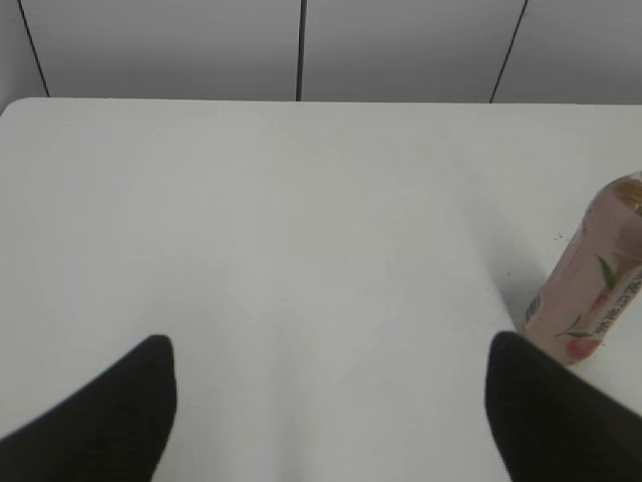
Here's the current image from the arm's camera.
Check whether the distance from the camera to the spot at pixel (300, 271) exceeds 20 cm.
yes
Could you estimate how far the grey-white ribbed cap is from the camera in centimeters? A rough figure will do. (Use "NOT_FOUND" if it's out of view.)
NOT_FOUND
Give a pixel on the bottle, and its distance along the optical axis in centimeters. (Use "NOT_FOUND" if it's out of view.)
(587, 306), 39 cm
